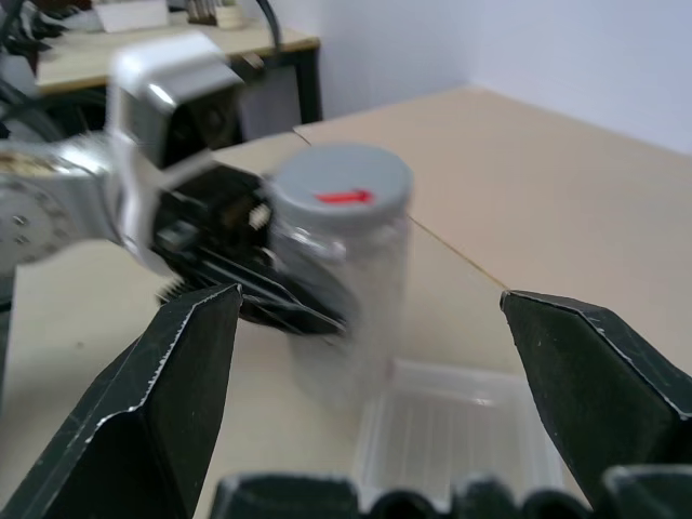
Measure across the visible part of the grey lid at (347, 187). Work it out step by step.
Real span ≈ 4.8 cm
Edges: (271, 187), (411, 187)
Apparent span = 411 − 271 = 140 px
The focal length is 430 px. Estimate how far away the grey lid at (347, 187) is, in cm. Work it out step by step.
Depth = focal length × real span / apparent span = 430 × 4.8 / 140 = 14.7 cm
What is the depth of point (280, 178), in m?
0.144
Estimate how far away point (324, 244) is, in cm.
14.7
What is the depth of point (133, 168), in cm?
17.4
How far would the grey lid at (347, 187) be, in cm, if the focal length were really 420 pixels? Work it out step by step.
Depth = focal length × real span / apparent span = 420 × 4.8 / 140 = 14.4 cm
